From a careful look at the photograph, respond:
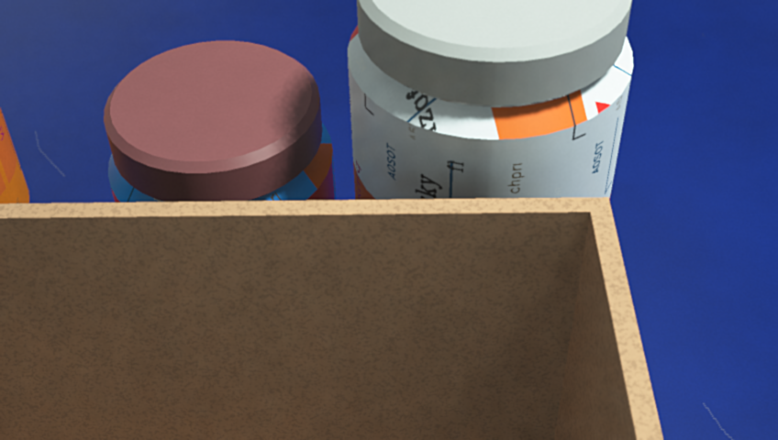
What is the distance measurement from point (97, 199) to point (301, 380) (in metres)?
0.178

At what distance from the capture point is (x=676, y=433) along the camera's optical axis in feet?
1.039

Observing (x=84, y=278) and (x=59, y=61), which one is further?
(x=59, y=61)

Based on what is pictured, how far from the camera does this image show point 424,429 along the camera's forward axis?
0.874 feet

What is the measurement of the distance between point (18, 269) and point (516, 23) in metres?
0.119

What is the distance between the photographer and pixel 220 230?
0.714 feet

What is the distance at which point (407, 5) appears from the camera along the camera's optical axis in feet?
0.730

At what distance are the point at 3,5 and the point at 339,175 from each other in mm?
211

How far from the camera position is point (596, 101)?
0.744 ft

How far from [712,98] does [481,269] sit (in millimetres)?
251

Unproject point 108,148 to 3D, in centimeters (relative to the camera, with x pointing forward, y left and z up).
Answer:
(42.1, 11.4, 2.9)

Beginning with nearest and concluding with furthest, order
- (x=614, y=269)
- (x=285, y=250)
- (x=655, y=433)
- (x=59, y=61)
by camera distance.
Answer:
(x=655, y=433) < (x=614, y=269) < (x=285, y=250) < (x=59, y=61)

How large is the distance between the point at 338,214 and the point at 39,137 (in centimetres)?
25.3

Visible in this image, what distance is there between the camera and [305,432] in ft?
0.877

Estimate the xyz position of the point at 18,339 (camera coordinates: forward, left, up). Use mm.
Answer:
(242, 86, -28)

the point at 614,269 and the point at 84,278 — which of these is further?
the point at 84,278

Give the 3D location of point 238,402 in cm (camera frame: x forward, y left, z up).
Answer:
(25.9, 3.8, -4.6)

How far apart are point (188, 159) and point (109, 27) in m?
0.259

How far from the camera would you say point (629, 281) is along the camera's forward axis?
1.190 feet

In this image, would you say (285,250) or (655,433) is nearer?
(655,433)

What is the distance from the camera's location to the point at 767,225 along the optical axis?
0.382 meters

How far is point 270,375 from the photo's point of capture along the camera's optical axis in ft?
0.824

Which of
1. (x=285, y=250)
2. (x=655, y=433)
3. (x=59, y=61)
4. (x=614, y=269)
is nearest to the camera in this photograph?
(x=655, y=433)
